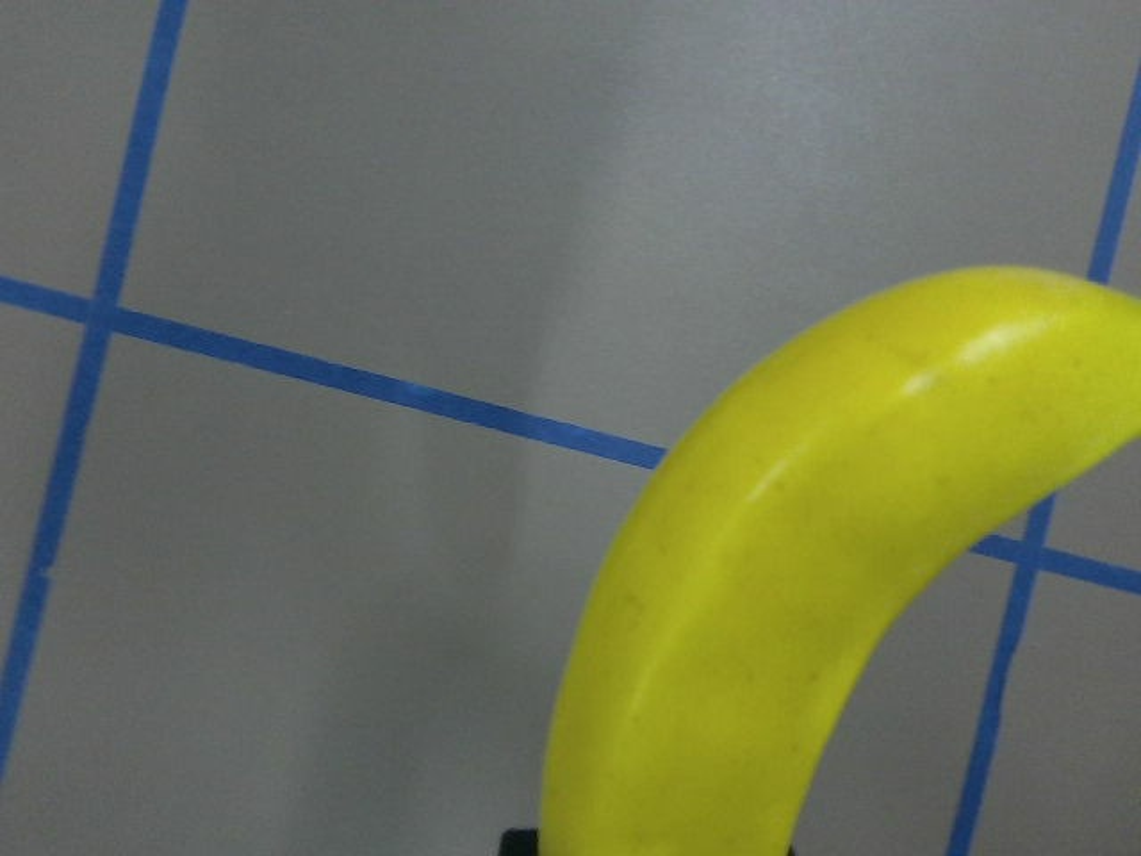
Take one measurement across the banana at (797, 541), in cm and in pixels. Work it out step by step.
Actual size: about 3.7 cm
Edge pixels: (679, 442), (892, 621)
Size in the image = sqrt((892 - 679)^2 + (621 - 442)^2) = 278 px
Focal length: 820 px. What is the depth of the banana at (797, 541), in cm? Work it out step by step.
Depth = focal length * actual size / size in the image = 820 * 3.7 / 278 = 10.9 cm
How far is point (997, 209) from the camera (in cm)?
35.3
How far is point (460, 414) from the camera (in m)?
0.339
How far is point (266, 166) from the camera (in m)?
0.331
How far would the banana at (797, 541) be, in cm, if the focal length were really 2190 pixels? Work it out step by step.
Depth = focal length * actual size / size in the image = 2190 * 3.7 / 278 = 29.1 cm
